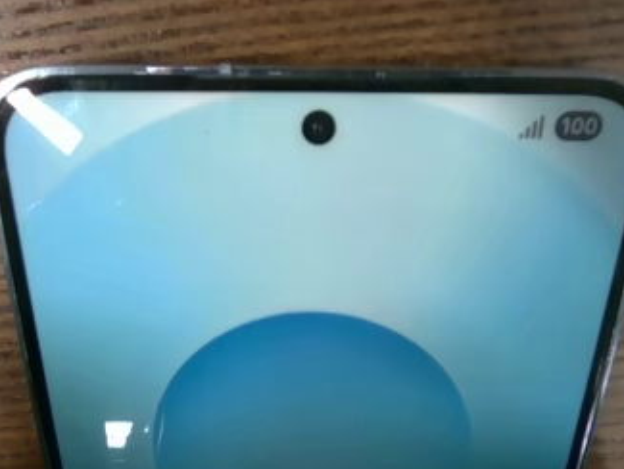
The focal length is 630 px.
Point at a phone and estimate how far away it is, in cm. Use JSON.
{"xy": [321, 246], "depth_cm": 7.4}
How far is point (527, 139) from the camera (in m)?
0.069
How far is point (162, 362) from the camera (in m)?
0.080
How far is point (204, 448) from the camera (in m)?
0.085
